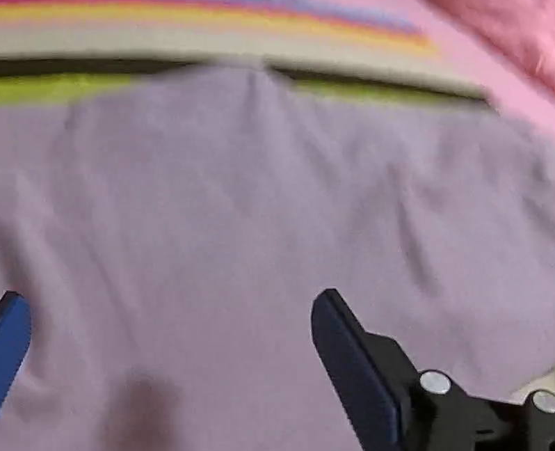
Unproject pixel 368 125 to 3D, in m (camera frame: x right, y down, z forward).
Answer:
(0.073, -0.075, 0.324)

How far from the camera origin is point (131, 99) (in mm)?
264

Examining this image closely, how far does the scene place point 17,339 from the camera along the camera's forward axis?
9.1 centimetres

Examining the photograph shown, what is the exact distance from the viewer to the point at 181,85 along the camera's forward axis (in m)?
0.286

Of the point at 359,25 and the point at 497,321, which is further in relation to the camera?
the point at 359,25

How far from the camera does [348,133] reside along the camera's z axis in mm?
310

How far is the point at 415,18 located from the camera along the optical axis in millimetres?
981

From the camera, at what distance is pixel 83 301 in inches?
6.73

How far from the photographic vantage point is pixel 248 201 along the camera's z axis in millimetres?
239

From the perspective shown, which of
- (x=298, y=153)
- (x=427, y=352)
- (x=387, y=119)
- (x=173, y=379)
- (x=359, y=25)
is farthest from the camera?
(x=359, y=25)

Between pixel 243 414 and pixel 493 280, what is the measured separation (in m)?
0.183

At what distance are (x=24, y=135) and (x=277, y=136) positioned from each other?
0.532ft

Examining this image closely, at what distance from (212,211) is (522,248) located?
0.755 feet

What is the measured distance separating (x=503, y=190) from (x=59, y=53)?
1.297 ft

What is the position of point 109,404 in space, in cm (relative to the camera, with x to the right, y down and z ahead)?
(-6.1, 7.1, 14.7)

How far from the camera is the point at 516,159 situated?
358 mm

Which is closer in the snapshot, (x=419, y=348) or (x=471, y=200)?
(x=419, y=348)

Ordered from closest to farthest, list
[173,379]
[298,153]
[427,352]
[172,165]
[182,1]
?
[173,379] < [427,352] < [172,165] < [298,153] < [182,1]

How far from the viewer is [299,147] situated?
0.927 ft

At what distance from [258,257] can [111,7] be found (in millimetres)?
352

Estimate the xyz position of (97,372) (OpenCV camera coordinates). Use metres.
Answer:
(-0.069, 0.060, 0.154)

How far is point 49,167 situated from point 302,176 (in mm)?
151
